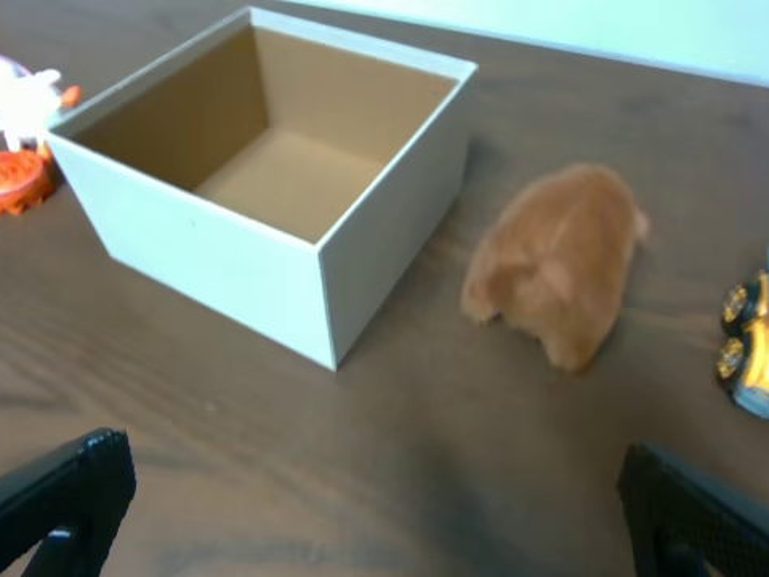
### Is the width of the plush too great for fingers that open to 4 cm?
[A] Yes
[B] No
[A] Yes

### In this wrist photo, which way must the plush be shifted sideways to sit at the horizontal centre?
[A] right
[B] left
[B] left

